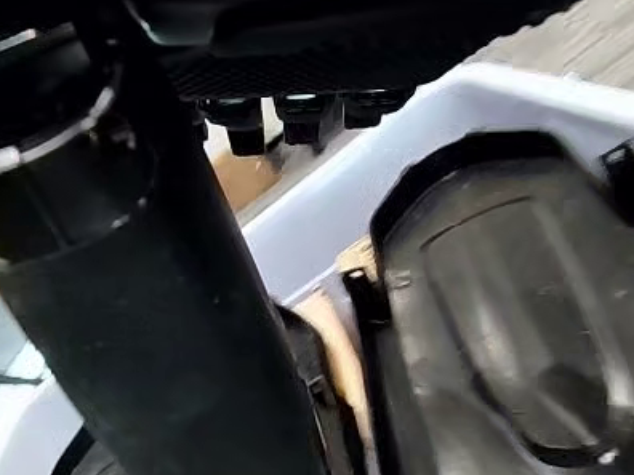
Need the camera-distance difference: the surface at (572,424) minus the surface at (232,327).
Answer: About 9.5 centimetres further away.
Estimate how far from the lens the surface at (290,80) is.
Answer: Estimated at 7.1 centimetres.
Are the camera and the surface at (76,189) separated by more than 3.4 centimetres?
Answer: Yes.
Say the depth of the surface at (96,365).
Answer: The depth is 5.9 centimetres.
